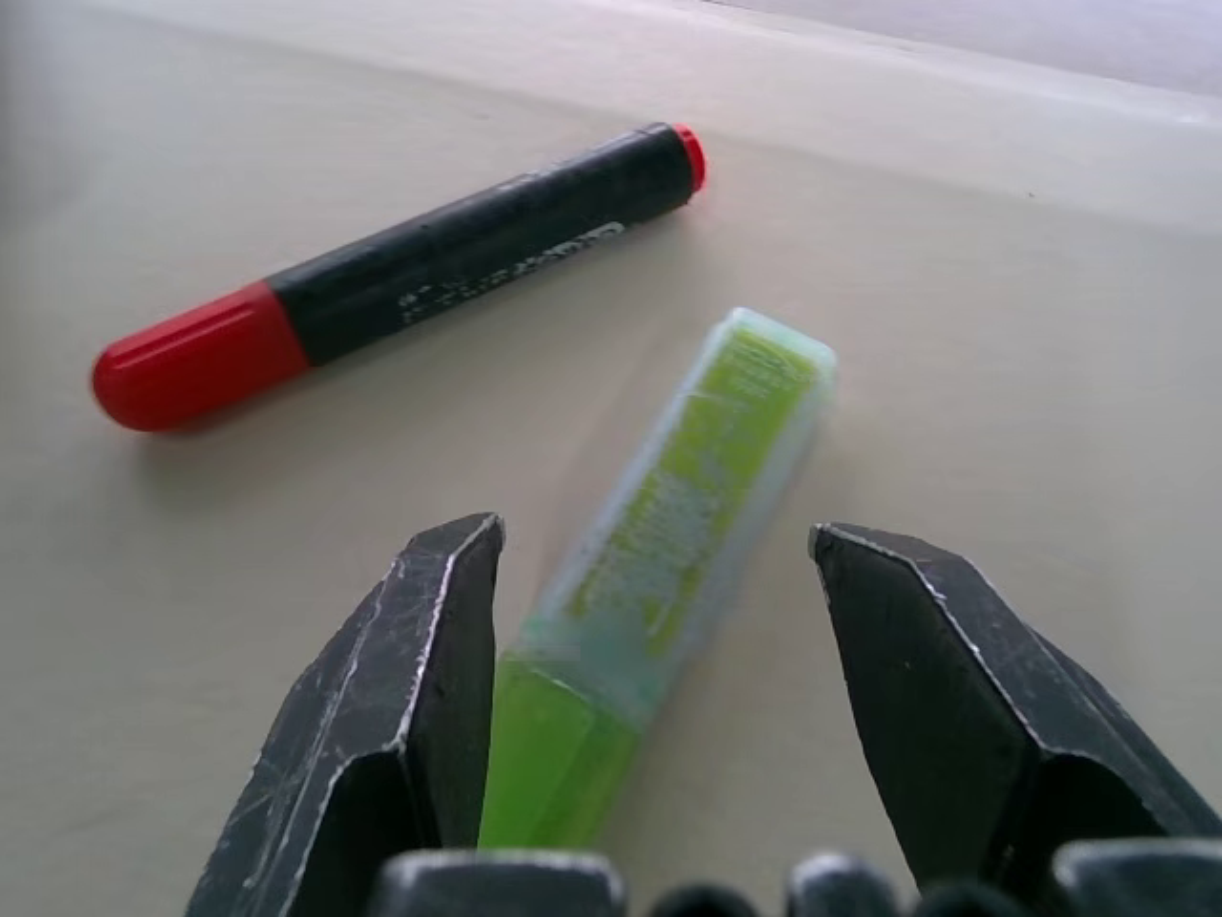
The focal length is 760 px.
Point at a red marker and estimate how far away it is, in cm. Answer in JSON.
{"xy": [231, 348], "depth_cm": 13.7}
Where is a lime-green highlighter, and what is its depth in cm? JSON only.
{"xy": [642, 591], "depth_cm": 11.7}
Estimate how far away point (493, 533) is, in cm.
9.0
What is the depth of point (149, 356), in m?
0.133
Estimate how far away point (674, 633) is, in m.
0.116
